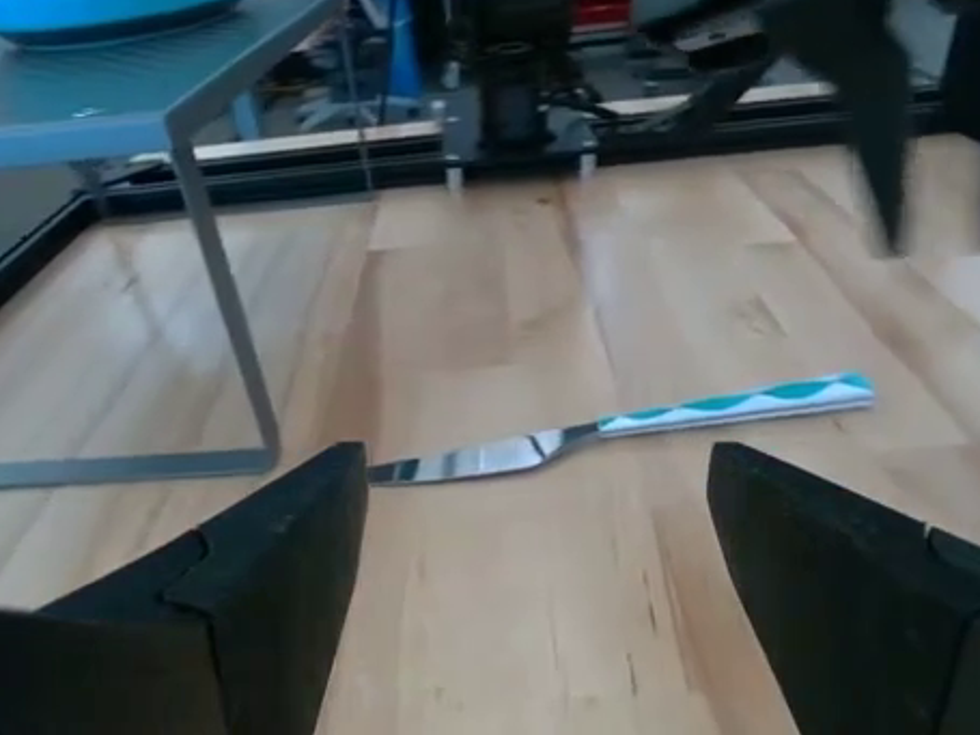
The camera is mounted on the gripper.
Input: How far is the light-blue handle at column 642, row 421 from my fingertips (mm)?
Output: 200 millimeters
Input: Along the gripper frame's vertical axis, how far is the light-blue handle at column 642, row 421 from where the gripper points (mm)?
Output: down: 73 millimeters
